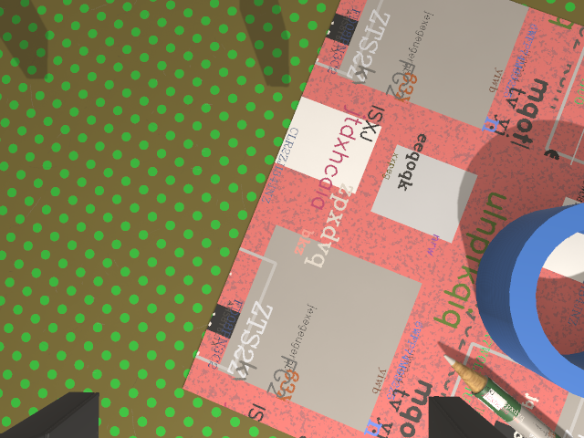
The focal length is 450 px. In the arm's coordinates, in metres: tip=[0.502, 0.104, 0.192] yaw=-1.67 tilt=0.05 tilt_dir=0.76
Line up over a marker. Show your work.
Marker: pixel (502, 402)
Spot straight below the gripper: (288, 337)
Offset right in the image ≈ 0.125 m
Offset up in the image ≈ -0.032 m
Image right, in the arm's axes = (cos(yaw), sin(yaw)) = (cos(-1.67), sin(-1.67)) = (-0.099, -0.995)
Image up, in the arm's axes = (-sin(yaw), cos(yaw)) = (0.995, -0.099)
Move = offset right × image right + offset up × image up = 0.125 × (-0.099, -0.995) + (-0.032) × (0.995, -0.099) = (-0.044, -0.121) m
New position = tip + move = (0.502, 0.104) + (-0.044, -0.121) = (0.458, -0.017) m
Distance to move = √((-0.044)² + (-0.121)²) = 0.129 m
Already lined up (within 0.02 m)? 0.129 ≥ 0.02, so no
